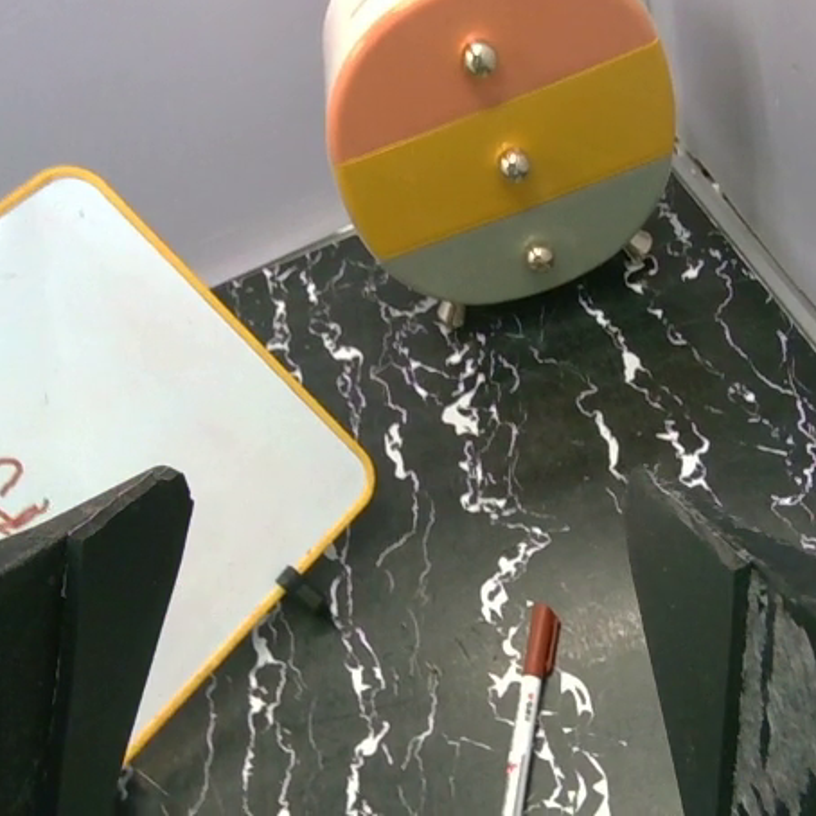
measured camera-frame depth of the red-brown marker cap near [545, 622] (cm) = 43.1
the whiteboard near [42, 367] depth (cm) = 44.0
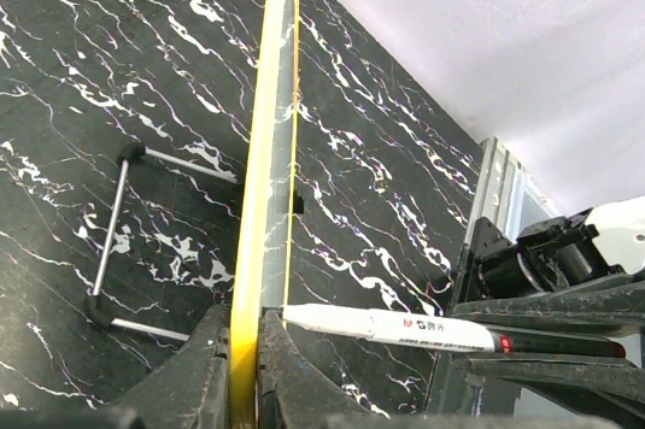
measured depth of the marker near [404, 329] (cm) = 15.5
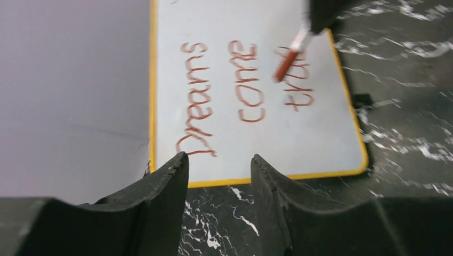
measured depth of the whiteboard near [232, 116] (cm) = 29.0
